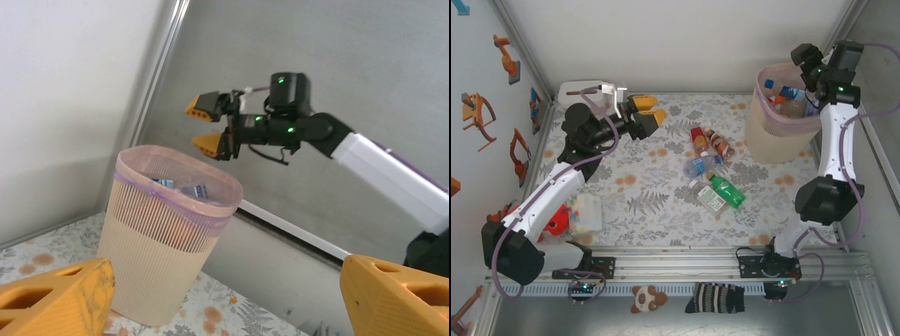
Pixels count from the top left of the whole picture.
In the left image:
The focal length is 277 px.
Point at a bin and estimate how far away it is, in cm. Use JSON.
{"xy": [161, 246], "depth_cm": 48.6}
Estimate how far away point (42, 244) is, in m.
0.639
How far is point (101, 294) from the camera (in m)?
0.086
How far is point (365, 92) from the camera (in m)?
0.701
